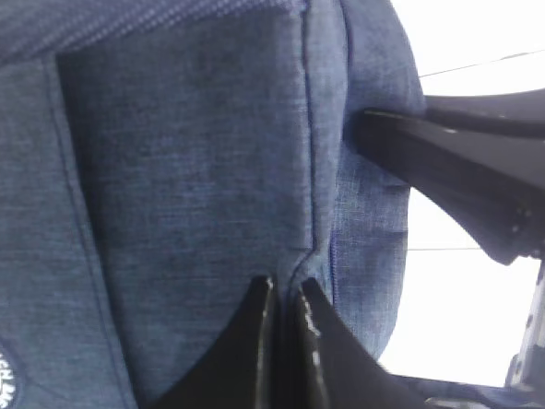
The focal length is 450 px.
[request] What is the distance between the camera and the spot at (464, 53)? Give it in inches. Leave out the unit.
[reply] 24.7
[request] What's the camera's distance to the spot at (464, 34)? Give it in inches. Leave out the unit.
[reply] 24.4
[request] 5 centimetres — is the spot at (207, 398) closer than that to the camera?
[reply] No
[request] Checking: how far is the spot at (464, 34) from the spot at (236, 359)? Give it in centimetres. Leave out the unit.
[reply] 65.8
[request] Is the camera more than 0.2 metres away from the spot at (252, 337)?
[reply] No
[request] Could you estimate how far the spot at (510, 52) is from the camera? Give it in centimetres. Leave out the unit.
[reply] 59.8
